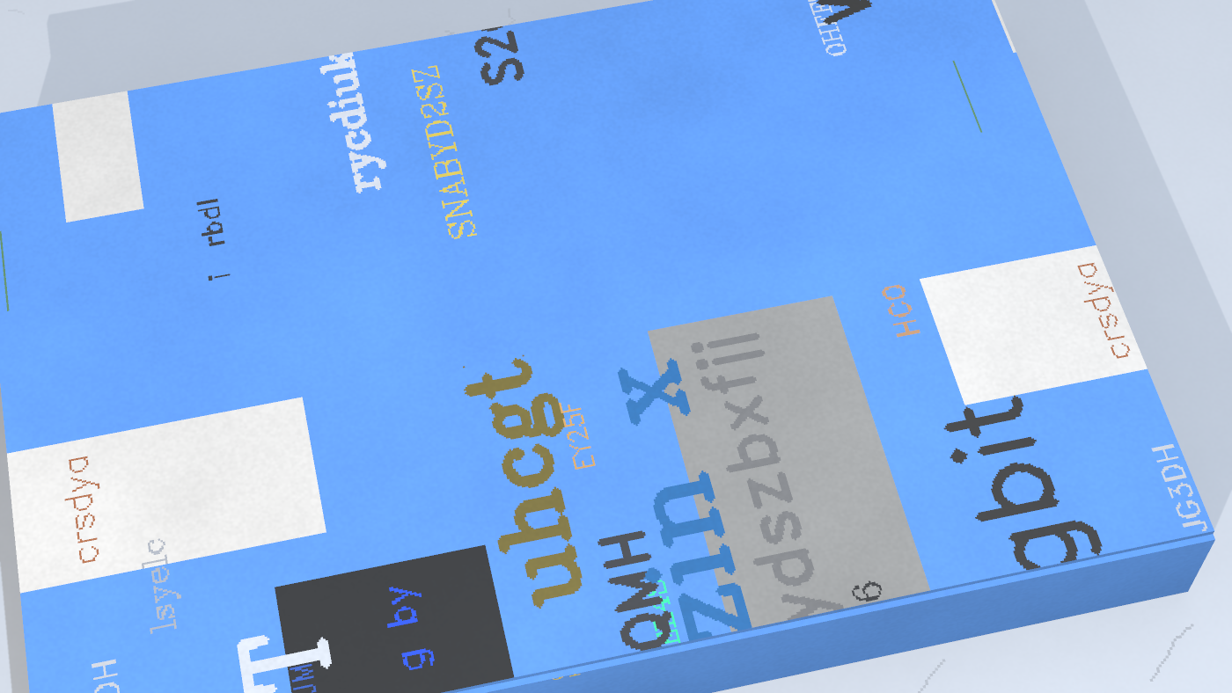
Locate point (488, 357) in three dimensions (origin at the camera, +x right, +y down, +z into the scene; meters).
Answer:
(-0.020, 0.002, 0.351)

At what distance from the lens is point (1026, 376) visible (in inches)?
13.77

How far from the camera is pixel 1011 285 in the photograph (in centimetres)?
35.9

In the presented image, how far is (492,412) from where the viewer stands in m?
0.346

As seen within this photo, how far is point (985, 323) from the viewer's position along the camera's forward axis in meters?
0.355

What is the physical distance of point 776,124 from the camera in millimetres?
376

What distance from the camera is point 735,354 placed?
352mm

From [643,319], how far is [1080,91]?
10.4 cm

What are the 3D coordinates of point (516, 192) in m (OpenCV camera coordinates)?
(-0.017, -0.026, 0.368)

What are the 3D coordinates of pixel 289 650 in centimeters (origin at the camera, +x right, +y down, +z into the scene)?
(-4.8, 4.5, 32.4)

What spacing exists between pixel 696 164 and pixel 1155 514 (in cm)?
9.6

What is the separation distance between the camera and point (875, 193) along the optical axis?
0.368 m

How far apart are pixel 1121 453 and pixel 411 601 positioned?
0.112m

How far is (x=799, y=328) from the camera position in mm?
354

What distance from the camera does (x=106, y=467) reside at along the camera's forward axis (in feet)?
1.117

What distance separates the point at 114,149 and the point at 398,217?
5.1 centimetres

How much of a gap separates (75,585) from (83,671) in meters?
0.014

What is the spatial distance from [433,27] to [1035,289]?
0.126 m

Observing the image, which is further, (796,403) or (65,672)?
(796,403)
